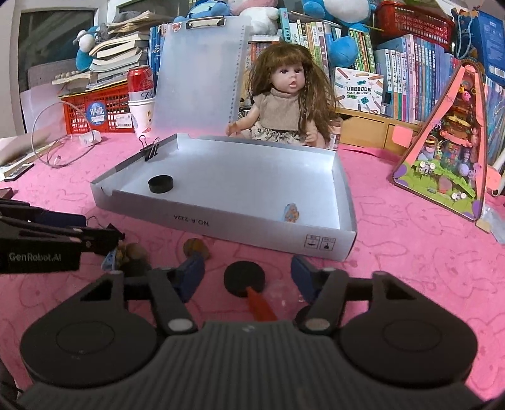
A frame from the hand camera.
(1) Say whether the black disc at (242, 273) appears up or down from the doll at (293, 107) in the image.
Solution: down
(2) Would the robot find the black disc narrow enough for its fingers, which open to 3 inches?
Solution: yes
(3) The doll stays put; to reach it, must the black disc move farther from the camera or closer to it?
Solution: farther
